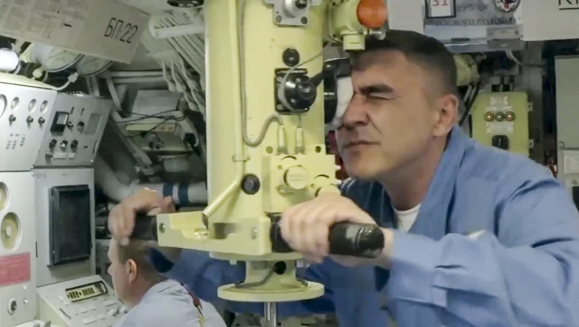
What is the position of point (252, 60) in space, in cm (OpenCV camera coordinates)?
(-7, -19, 140)

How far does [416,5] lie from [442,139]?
1.16 metres

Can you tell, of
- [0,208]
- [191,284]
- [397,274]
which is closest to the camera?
[397,274]

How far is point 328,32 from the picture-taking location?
151cm

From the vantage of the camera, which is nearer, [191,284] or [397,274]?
[397,274]

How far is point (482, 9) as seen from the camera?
121 inches

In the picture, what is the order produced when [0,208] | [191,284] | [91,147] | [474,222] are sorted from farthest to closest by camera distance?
[91,147], [0,208], [191,284], [474,222]

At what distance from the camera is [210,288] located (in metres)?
2.01

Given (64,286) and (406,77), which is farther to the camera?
(64,286)

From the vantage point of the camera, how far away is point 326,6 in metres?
1.48

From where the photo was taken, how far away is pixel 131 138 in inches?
188

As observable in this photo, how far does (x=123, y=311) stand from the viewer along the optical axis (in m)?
4.36

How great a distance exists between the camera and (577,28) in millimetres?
2959

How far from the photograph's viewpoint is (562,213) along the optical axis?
5.00ft

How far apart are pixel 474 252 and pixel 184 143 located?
352 centimetres

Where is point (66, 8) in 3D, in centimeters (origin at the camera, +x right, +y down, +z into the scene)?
(-91, -63, 308)

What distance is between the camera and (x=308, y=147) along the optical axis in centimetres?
143

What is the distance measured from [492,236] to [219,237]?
1.70 ft

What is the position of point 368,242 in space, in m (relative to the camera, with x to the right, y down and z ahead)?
(0.12, 0.12, 1.18)

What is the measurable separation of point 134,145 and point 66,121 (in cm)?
71

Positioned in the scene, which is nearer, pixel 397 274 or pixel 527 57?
pixel 397 274

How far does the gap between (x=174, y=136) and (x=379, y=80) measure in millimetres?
3145

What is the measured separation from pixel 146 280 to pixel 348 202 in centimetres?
190
